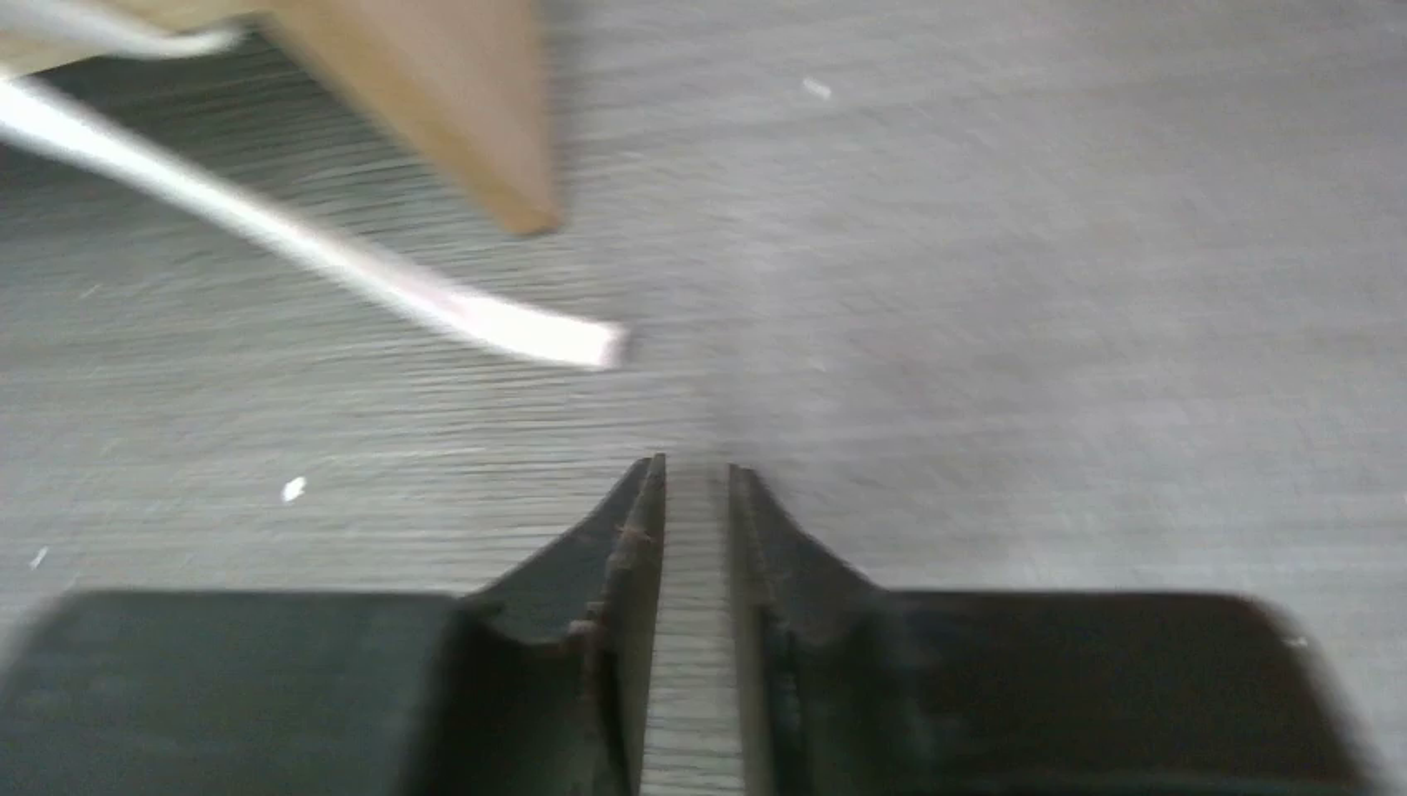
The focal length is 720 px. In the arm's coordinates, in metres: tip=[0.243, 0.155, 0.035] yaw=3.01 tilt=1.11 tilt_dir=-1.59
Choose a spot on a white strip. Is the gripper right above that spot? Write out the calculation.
White strip: pixel (578, 347)
Going straight down, the gripper lands at: (714, 491)
Gap right in the picture ≈ -0.035 m
Gap up in the picture ≈ 0.037 m
Picture right, in the arm's axes = (cos(yaw), sin(yaw)) = (cos(3.01), sin(3.01)) = (-0.991, 0.131)
Picture up, in the arm's axes = (-sin(yaw), cos(yaw)) = (-0.131, -0.991)
Move = gap right × picture right + gap up × picture up = -0.035 × (-0.991, 0.131) + 0.037 × (-0.131, -0.991) = (0.030, -0.041) m
Goal = tip + move = (0.243, 0.155) + (0.030, -0.041) = (0.273, 0.114) m
Length of the move = √(0.030² + (-0.041)²) = 0.051 m
Lined up (within 0.02 m)? 0.051 ≥ 0.02, so no
